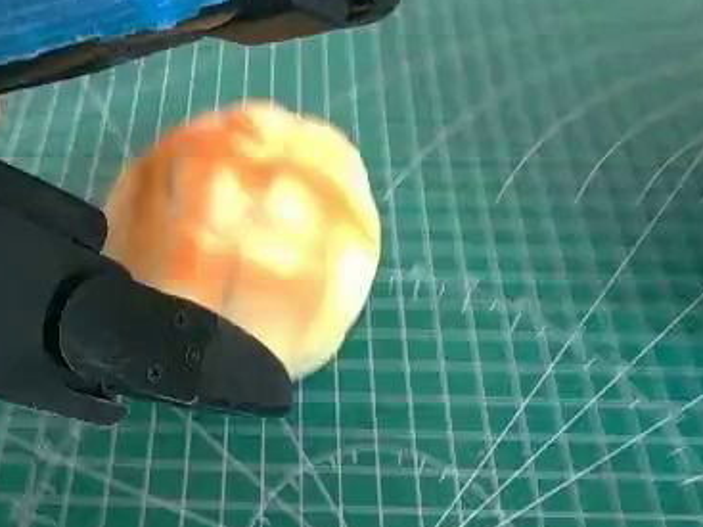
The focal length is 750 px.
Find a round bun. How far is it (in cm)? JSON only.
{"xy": [246, 217], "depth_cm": 17.2}
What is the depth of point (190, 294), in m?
0.169
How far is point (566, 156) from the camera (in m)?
0.239
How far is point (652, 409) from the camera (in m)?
0.191
